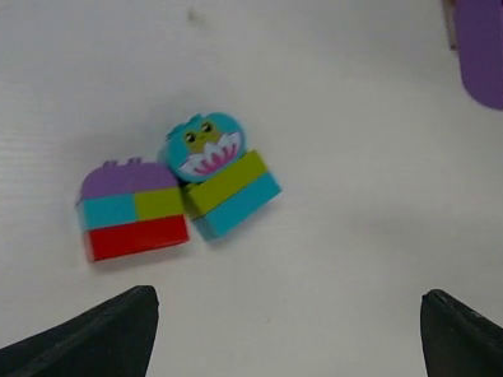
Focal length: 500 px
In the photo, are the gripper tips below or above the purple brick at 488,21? below
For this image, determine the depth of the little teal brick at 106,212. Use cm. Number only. 31.0
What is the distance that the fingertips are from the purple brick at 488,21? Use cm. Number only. 13.7
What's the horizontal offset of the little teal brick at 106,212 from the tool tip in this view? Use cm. left by 11.8
